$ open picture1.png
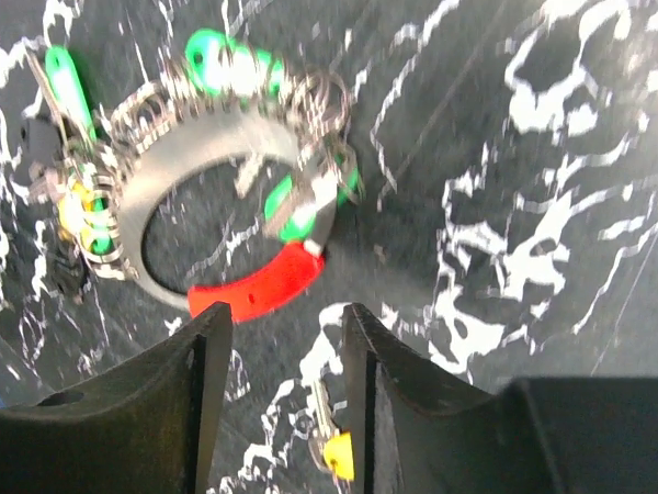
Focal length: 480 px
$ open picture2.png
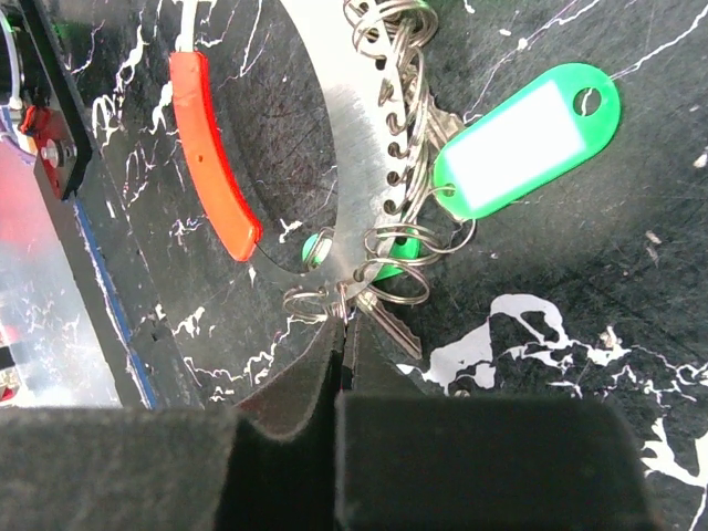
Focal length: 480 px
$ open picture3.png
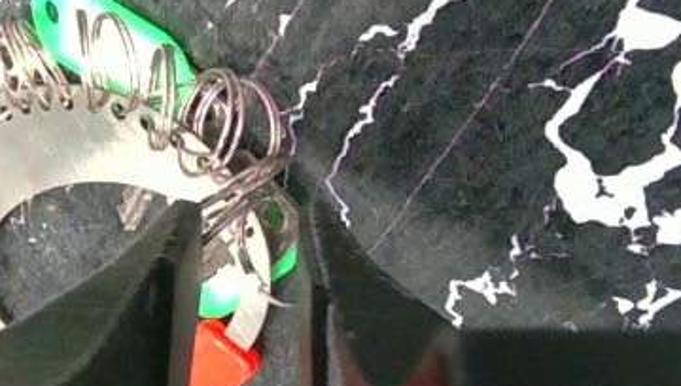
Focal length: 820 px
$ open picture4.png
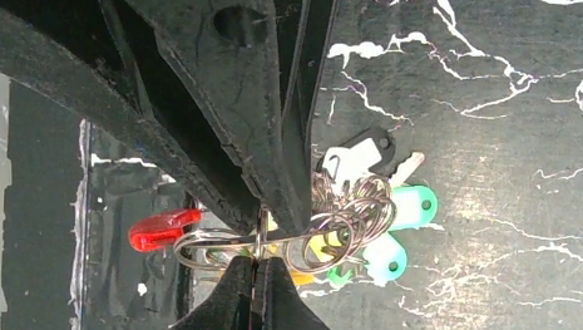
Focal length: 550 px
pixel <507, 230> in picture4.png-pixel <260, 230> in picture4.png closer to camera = pixel <260, 230> in picture4.png
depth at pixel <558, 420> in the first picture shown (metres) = 0.033
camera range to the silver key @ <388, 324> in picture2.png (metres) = 0.154
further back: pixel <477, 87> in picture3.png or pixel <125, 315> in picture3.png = pixel <477, 87> in picture3.png
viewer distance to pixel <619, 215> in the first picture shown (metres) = 0.149
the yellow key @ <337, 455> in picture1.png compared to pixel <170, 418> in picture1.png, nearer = pixel <170, 418> in picture1.png
